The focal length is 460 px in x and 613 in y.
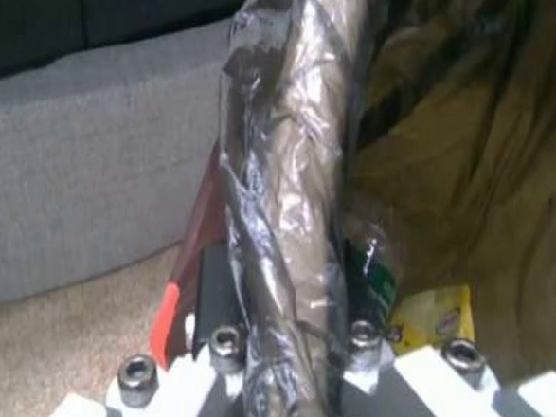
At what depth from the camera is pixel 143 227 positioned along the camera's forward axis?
448 mm

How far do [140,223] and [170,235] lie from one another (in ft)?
0.14

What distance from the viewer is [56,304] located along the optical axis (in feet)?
1.39

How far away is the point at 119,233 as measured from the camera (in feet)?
1.42

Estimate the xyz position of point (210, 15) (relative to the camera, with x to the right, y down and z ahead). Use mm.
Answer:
(-63, -134, 429)

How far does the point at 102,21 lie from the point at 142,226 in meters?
0.15

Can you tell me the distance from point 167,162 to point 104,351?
0.14 m

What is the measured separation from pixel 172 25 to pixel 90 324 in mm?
221

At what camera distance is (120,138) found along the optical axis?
1.233 feet

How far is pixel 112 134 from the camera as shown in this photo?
36.8cm

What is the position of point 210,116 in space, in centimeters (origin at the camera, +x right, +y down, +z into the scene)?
(-6.4, -6.4, 43.3)

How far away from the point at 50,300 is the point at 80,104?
166mm

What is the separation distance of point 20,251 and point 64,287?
0.208 feet

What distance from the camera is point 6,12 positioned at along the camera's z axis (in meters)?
0.31

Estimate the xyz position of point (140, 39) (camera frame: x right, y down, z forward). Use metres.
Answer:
(-0.120, -0.110, 0.398)

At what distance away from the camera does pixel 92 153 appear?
1.203 ft

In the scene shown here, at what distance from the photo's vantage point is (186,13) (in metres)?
0.41

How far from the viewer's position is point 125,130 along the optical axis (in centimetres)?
37.4
